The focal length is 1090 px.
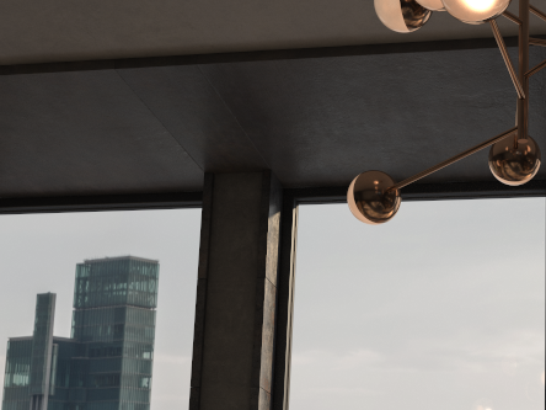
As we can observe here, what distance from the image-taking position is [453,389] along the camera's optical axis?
566cm

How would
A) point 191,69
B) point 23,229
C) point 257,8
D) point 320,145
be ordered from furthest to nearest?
point 23,229 → point 320,145 → point 191,69 → point 257,8

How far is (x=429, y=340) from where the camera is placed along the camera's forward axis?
579cm

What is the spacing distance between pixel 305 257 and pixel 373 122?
1051 mm

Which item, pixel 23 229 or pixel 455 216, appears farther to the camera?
pixel 23 229

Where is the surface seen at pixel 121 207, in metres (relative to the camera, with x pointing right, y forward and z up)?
(-0.88, 6.59, -0.03)

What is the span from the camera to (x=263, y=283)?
230 inches

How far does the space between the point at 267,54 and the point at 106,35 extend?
684mm

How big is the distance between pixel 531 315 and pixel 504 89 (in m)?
1.33

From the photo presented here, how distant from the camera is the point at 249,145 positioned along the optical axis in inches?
229

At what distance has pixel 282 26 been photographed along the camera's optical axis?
15.6ft

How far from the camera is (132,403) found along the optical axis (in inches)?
242

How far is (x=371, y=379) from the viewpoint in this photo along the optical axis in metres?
5.80

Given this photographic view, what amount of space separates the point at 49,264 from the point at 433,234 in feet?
7.42

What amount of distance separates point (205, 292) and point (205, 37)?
1.56 meters

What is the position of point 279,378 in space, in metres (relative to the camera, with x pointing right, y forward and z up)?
(0.03, 5.91, -0.94)

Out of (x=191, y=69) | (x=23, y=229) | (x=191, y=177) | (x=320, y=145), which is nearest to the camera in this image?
(x=191, y=69)

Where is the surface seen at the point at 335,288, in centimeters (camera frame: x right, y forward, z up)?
(34, 605, -46)

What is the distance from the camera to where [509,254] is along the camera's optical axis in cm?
584

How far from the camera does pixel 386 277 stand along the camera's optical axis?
599 cm

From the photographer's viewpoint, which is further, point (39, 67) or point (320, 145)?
point (320, 145)

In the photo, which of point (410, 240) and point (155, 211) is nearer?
point (410, 240)

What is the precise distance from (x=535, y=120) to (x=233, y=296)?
6.04 feet
